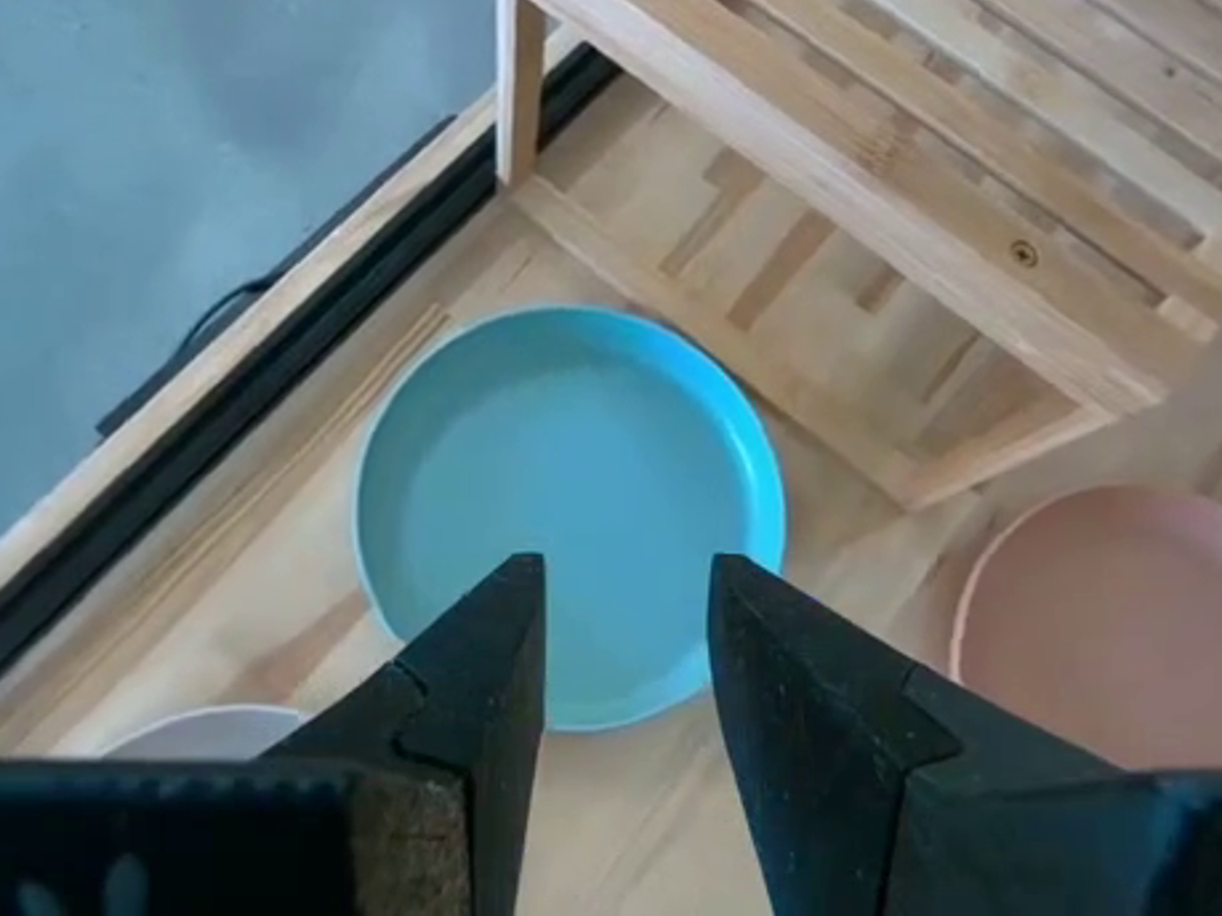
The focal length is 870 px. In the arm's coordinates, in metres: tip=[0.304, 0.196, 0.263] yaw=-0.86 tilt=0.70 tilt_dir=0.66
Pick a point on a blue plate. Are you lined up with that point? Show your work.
Blue plate: at (568, 446)
Going straight down, the gripper lands at: (559, 709)
Error right in the picture ≈ 0.004 m
Error up in the picture ≈ 0.117 m
Picture right, in the arm's axes = (cos(yaw), sin(yaw)) = (cos(-0.86), sin(-0.86)) = (0.652, -0.758)
Picture up, in the arm's axes = (-sin(yaw), cos(yaw)) = (0.758, 0.652)
Move = error right × picture right + error up × picture up = 0.004 × (0.652, -0.758) + 0.117 × (0.758, 0.652) = (0.091, 0.073) m
New position = tip + move = (0.304, 0.196) + (0.091, 0.073) = (0.395, 0.269) m
Length of the move = √(0.091² + 0.073²) = 0.117 m
Lined up (within 0.02 m)? 0.117 ≥ 0.02, so no
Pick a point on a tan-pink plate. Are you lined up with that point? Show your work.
Tan-pink plate: at (1154, 635)
Going straight down, the gripper lands at: (559, 709)
Error right in the picture ≈ 0.272 m
Error up in the picture ≈ 0.032 m
Picture right, in the arm's axes = (cos(yaw), sin(yaw)) = (cos(-0.86), sin(-0.86)) = (0.652, -0.758)
Picture up, in the arm's axes = (-sin(yaw), cos(yaw)) = (0.758, 0.652)
Move = error right × picture right + error up × picture up = 0.272 × (0.652, -0.758) + 0.032 × (0.758, 0.652) = (0.202, -0.185) m
New position = tip + move = (0.304, 0.196) + (0.202, -0.185) = (0.506, 0.011) m
Length of the move = √(0.202² + (-0.185)²) = 0.274 m
Lined up (within 0.02 m)? 0.274 ≥ 0.02, so no
